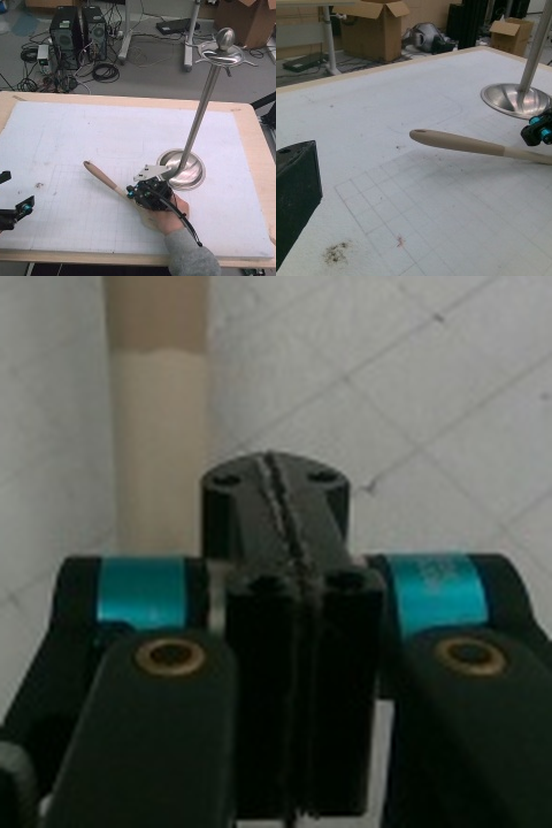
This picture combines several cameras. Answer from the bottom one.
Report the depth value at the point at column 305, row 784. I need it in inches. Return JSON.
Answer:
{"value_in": 3}
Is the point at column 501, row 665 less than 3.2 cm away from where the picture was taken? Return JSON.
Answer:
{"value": false}
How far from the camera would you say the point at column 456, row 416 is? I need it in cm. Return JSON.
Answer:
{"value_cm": 15}
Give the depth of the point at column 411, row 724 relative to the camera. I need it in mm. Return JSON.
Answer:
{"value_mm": 68}
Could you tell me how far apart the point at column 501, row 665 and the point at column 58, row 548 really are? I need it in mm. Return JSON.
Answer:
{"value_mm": 85}
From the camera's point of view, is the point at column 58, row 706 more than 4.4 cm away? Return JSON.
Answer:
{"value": true}
